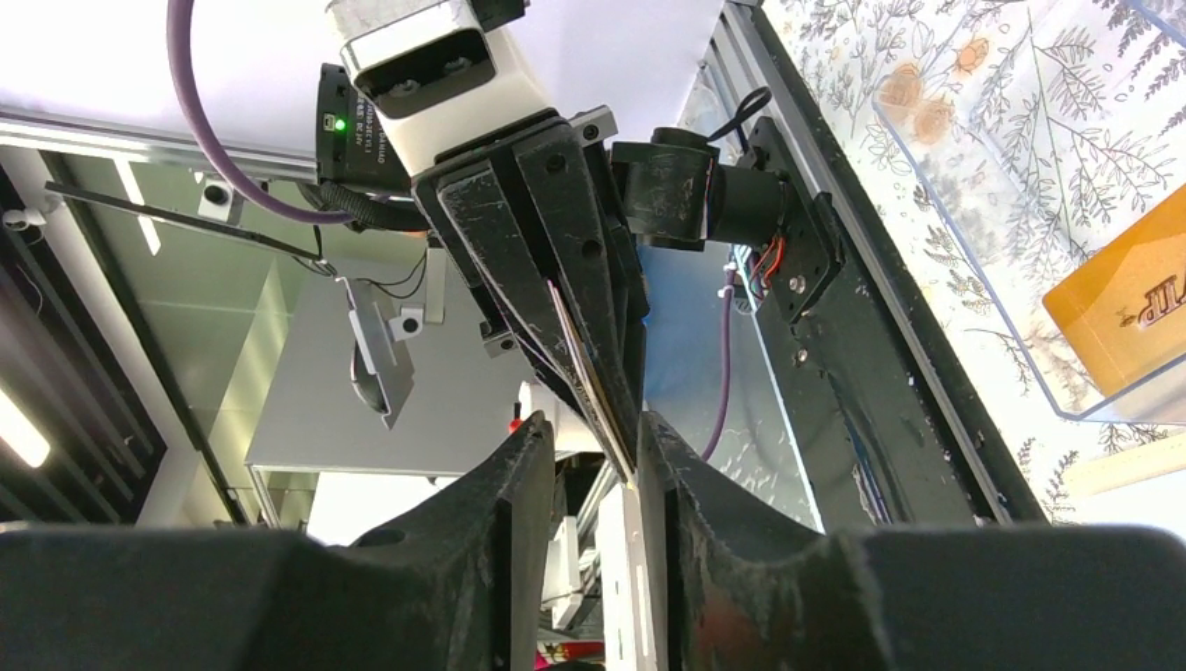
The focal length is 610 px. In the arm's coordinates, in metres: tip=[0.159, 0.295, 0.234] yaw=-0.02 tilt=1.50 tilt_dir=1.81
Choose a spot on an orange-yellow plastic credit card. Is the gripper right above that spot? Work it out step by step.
Orange-yellow plastic credit card: pixel (1118, 301)
Going straight down, the gripper lands: right of the picture
Gap right in the picture ≈ 0.006 m (as if seen from straight overhead; perspective puts the point's pixel left of the landing spot)
Gap up in the picture ≈ 0.053 m
Picture right, in the arm's axes = (cos(yaw), sin(yaw)) = (cos(-0.02), sin(-0.02)) = (1.000, -0.020)
Picture up, in the arm's axes = (-sin(yaw), cos(yaw)) = (0.020, 1.000)
Move = gap right * picture right + gap up * picture up = 0.006 * (1.000, -0.020) + 0.053 * (0.020, 1.000) = (0.007, 0.053) m
New position = tip + move = (0.159, 0.295) + (0.007, 0.053) = (0.166, 0.348) m
Length of the move = sqrt(0.007^2 + 0.053^2) = 0.053 m
Lined up (within 0.02 m)? 0.053 >= 0.02, so no
